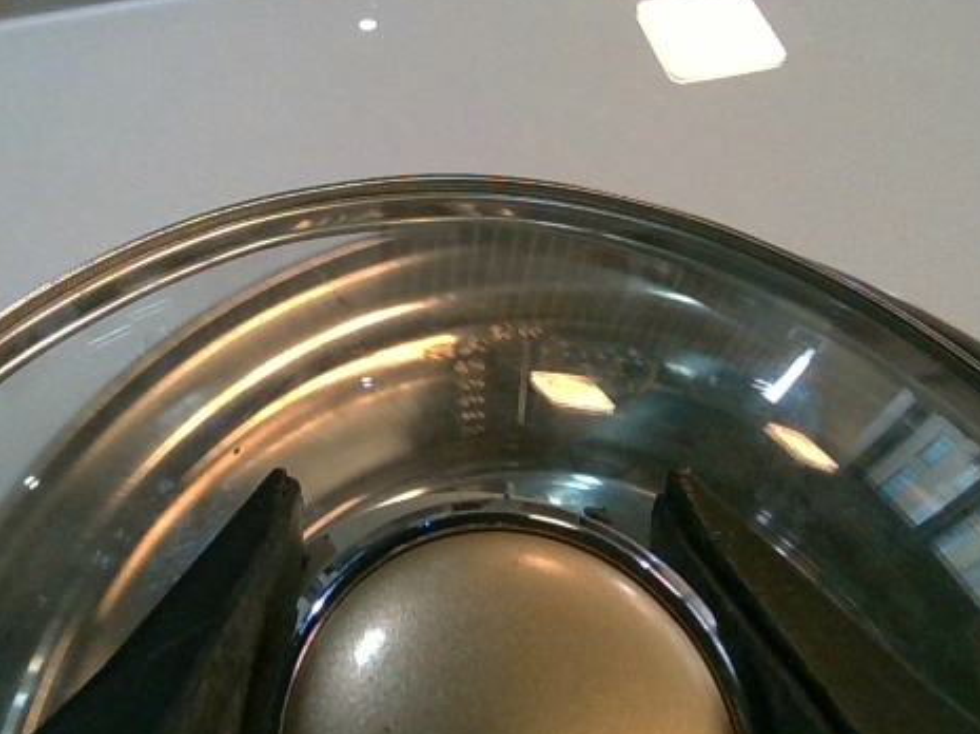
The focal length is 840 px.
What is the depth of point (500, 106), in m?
0.43
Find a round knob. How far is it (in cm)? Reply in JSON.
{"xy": [511, 699], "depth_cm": 7.4}
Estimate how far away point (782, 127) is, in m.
0.41
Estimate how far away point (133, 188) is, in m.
0.42
